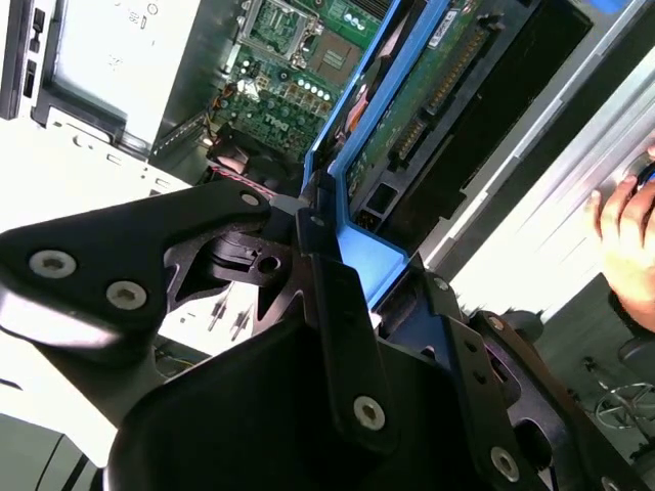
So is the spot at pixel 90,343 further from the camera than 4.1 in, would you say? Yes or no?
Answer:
no
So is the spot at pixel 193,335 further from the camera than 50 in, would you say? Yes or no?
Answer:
no
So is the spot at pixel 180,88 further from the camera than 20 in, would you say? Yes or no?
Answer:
no
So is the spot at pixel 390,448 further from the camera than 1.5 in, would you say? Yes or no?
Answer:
yes
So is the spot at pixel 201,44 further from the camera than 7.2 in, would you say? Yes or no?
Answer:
yes
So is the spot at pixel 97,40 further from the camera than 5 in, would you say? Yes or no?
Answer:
yes
